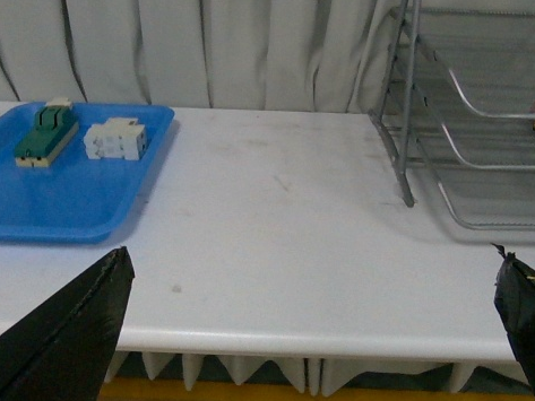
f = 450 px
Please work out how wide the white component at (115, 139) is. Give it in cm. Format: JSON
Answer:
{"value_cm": 8.4}
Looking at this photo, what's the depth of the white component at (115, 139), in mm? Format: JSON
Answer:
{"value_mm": 628}
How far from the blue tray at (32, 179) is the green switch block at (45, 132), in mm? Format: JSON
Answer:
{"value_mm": 80}
